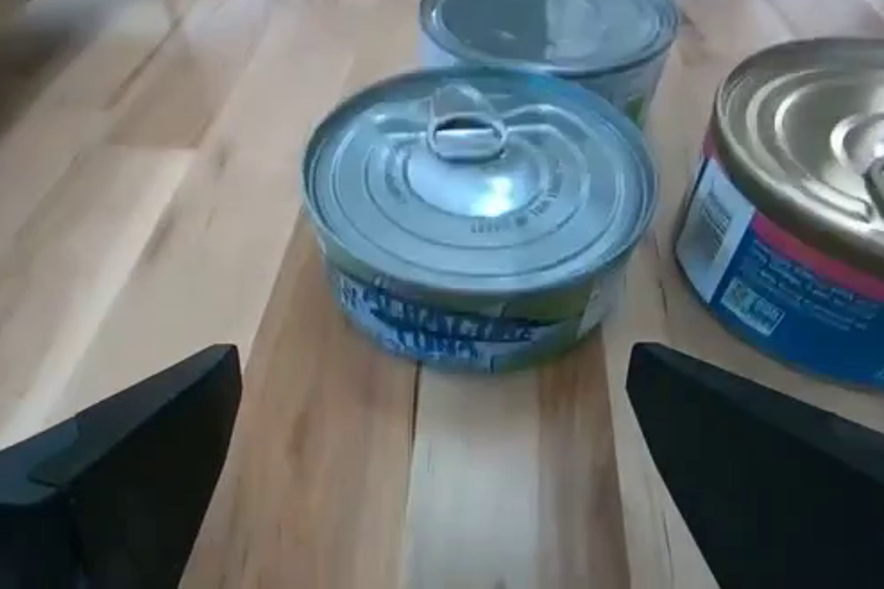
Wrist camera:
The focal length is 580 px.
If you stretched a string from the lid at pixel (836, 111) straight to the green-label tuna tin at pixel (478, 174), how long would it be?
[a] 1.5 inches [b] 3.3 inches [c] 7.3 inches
b
